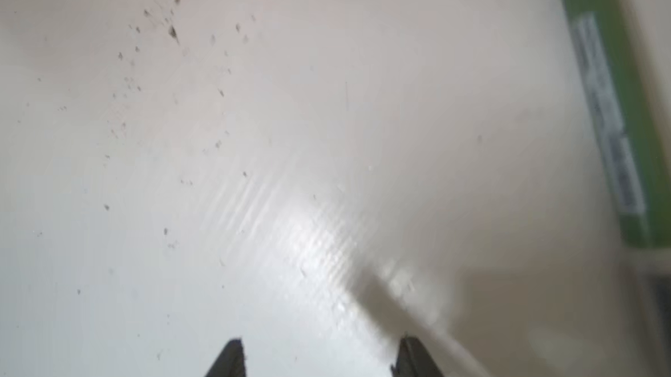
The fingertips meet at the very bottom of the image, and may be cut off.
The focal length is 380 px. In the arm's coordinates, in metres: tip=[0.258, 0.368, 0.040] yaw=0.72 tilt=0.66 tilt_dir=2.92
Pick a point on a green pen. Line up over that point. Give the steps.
Green pen: at (641, 186)
Going straight down, the gripper lands at: (357, 315)
Error right in the picture ≈ 0.071 m
Error up in the picture ≈ 0.040 m
Picture right, in the arm's axes = (cos(yaw), sin(yaw)) = (cos(0.72), sin(0.72)) = (0.752, 0.659)
Picture up, in the arm's axes = (-sin(yaw), cos(yaw)) = (-0.659, 0.752)
Move = error right × picture right + error up × picture up = 0.071 × (0.752, 0.659) + 0.040 × (-0.659, 0.752) = (0.027, 0.077) m
Target = tip + move = (0.258, 0.368) + (0.027, 0.077) = (0.285, 0.445) m
Length of the move = √(0.027² + 0.077²) = 0.082 m
Lined up to begin with (within 0.02 m)? 0.082 ≥ 0.02, so no
